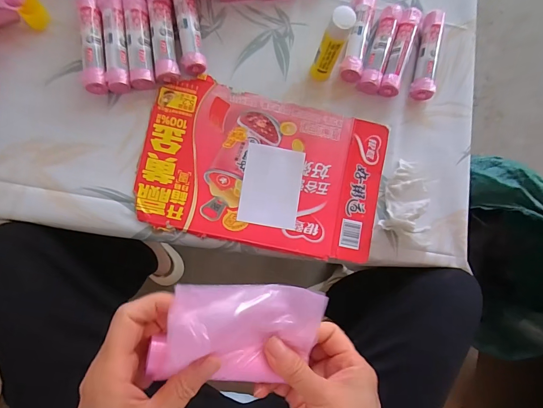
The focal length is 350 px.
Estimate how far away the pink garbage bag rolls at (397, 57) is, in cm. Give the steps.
Endpoints: (414, 7), (386, 97)
Real size: about 13.1 cm
Size in the image = sqrt((414 - 386)^2 + (97 - 7)^2) = 94 px
Depth = focal length * real size / size in the image = 350 * 13.1 / 94 = 48.8 cm
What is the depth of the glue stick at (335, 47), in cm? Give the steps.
Endpoints: (348, 5), (316, 81)
Real size: about 10.3 cm
Size in the image = sqrt((348 - 316)^2 + (81 - 5)^2) = 82 px
Depth = focal length * real size / size in the image = 350 * 10.3 / 82 = 44.0 cm
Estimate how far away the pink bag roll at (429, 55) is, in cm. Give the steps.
Endpoints: (436, 10), (421, 101)
Real size: about 13.1 cm
Size in the image = sqrt((436 - 421)^2 + (101 - 10)^2) = 92 px
Depth = focal length * real size / size in the image = 350 * 13.1 / 92 = 49.8 cm
